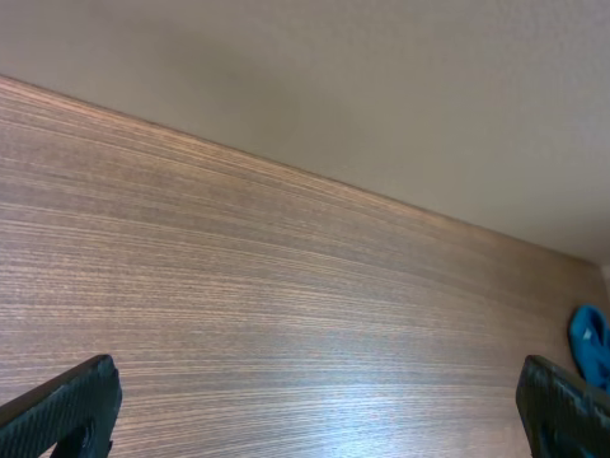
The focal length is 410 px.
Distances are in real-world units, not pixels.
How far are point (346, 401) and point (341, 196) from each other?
0.748 feet

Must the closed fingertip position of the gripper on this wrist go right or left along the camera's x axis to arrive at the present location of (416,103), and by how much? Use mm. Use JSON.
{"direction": "right", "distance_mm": 95}

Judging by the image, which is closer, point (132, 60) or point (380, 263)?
point (132, 60)

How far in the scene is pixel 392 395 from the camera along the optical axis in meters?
0.437

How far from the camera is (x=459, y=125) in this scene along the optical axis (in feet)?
1.270

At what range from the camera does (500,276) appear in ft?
2.071

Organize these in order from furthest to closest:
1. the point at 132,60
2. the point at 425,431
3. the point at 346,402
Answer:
the point at 425,431 → the point at 346,402 → the point at 132,60

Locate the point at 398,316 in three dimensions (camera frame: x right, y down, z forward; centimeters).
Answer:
(11.0, 10.2, 48.1)

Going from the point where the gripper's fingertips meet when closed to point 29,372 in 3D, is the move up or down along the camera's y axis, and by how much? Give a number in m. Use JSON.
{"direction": "down", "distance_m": 0.061}

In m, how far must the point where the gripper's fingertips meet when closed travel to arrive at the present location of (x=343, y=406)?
0.336

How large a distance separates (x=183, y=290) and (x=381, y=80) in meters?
0.239

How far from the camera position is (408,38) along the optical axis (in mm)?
290

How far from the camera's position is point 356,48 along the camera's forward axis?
11.81 inches

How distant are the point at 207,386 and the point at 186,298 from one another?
0.074 meters

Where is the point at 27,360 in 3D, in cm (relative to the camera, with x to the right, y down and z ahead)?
(-18.5, 8.8, 28.0)

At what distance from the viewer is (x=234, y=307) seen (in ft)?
1.225

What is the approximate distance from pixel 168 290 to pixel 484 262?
1.563ft

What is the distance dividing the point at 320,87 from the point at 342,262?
0.652 ft

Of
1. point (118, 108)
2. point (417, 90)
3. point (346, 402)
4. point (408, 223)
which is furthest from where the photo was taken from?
point (408, 223)

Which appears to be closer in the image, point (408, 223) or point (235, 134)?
point (235, 134)

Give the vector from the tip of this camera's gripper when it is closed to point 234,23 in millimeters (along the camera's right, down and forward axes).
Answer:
(-51, -173, 185)

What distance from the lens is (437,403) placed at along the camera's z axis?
46.9 centimetres

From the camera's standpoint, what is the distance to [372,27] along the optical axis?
281 millimetres

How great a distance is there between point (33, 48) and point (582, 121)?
1.534ft

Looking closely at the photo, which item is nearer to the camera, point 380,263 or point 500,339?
point 380,263

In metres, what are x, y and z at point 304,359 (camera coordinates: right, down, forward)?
(0.000, 0.124, 0.394)

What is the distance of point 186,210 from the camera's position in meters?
0.380
